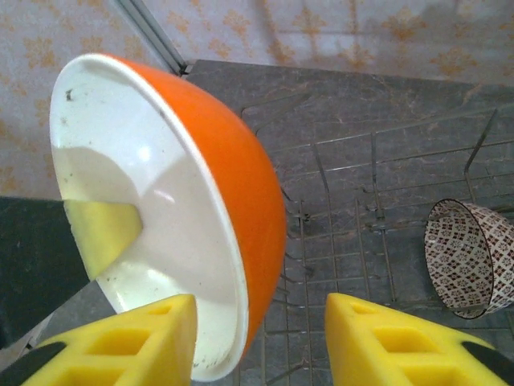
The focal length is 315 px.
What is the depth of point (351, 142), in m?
0.502
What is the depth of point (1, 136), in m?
0.494
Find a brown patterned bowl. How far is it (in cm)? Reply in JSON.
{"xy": [466, 257], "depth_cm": 35.2}
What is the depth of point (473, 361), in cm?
5.8
